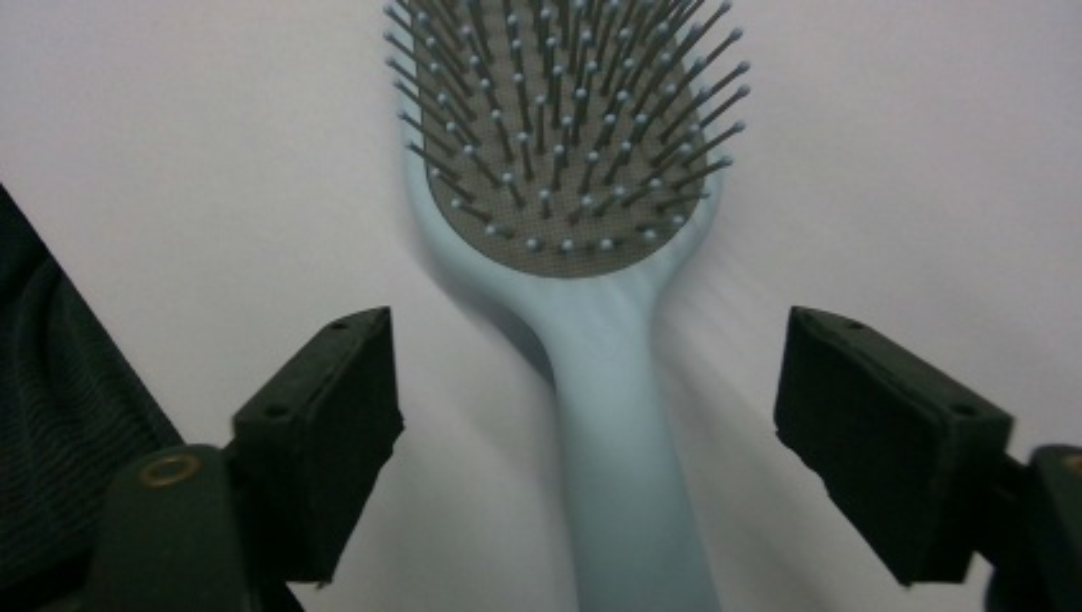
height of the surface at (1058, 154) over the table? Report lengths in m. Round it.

0.00

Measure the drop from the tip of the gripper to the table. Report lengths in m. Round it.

0.04

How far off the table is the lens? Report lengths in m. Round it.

0.15

